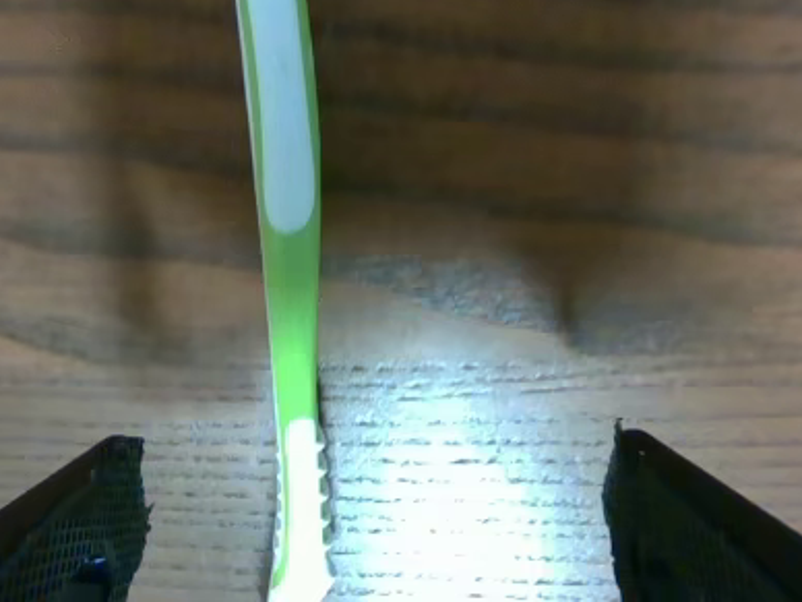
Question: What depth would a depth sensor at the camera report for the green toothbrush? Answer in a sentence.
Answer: That's 3.8 inches.

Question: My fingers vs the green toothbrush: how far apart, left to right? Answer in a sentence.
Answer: It comes to 0.5 inches to the left.

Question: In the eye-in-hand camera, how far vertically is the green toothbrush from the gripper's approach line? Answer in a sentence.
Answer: Shift 2.3 inches up to line up.

